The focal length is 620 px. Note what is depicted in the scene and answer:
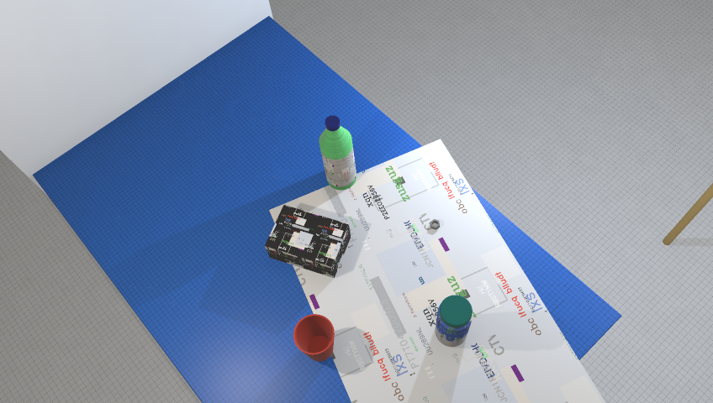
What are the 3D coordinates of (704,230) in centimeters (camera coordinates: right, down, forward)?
(128.9, 10.8, 231.3)

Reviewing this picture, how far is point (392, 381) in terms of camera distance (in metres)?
1.220

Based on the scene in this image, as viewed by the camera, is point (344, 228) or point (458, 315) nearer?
point (458, 315)

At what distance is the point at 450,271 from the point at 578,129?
1.495 meters

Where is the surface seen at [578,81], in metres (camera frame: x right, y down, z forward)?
(0.951, -0.518, 2.676)

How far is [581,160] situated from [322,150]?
152.4 cm

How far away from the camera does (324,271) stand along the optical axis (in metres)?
1.313

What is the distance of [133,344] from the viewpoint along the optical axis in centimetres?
224.6

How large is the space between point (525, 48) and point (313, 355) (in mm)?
2061

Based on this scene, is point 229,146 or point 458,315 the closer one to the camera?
point 458,315

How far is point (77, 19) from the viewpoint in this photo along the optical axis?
51.99 inches

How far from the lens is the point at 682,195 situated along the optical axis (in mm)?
2387

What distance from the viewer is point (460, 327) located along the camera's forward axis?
1.139m

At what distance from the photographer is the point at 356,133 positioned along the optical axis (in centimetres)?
150.6

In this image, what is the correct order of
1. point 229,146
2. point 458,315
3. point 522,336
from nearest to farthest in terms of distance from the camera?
point 458,315
point 522,336
point 229,146

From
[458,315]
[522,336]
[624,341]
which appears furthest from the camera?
[624,341]

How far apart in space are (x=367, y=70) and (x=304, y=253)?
1.650 metres

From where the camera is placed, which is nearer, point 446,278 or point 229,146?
point 446,278

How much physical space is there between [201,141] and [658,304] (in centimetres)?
166.8

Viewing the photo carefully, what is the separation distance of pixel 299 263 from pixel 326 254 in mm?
72

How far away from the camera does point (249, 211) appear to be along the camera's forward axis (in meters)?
1.423

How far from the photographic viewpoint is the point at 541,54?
2.757m

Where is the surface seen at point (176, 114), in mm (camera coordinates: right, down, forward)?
(-452, -219, 1568)
